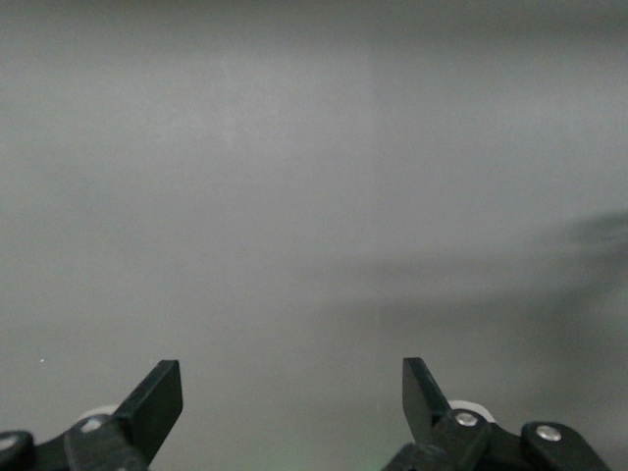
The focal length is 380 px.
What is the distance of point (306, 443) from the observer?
0.656 meters

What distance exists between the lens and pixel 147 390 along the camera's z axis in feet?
0.414

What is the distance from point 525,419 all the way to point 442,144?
0.482 meters

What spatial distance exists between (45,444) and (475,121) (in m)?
0.590

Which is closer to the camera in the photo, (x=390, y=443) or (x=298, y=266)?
(x=298, y=266)

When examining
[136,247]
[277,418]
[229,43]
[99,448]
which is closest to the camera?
[99,448]

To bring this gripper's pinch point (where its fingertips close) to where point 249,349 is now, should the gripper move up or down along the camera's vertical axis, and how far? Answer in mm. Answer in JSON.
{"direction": "down", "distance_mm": 119}

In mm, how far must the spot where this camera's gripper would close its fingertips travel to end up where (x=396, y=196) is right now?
450

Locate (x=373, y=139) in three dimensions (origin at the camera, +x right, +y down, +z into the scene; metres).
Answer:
(0.083, -0.147, 0.561)

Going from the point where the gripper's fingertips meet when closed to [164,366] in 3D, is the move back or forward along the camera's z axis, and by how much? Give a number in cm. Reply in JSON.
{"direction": "back", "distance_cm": 1.9}

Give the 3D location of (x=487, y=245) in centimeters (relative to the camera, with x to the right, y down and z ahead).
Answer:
(26.3, 0.9, 58.6)

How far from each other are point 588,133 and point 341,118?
1.188 ft

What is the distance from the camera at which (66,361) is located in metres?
0.637

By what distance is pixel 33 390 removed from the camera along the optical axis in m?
0.648

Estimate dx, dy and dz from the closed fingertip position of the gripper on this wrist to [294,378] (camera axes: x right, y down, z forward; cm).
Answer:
(-2.7, 16.9, 46.9)

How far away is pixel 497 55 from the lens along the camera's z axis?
536 mm

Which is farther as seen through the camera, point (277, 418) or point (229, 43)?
point (277, 418)

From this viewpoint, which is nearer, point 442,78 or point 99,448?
point 99,448

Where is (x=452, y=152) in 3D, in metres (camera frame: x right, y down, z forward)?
(0.201, -0.129, 0.562)

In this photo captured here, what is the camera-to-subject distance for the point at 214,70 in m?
0.548

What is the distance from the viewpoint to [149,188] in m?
0.581

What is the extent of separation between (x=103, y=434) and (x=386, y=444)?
0.653m

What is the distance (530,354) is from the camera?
0.617 metres

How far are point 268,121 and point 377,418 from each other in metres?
0.516

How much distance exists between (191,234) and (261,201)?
0.122 metres

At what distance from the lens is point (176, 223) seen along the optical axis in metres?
0.590

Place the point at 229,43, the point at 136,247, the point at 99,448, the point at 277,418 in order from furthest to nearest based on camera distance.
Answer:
the point at 277,418, the point at 136,247, the point at 229,43, the point at 99,448
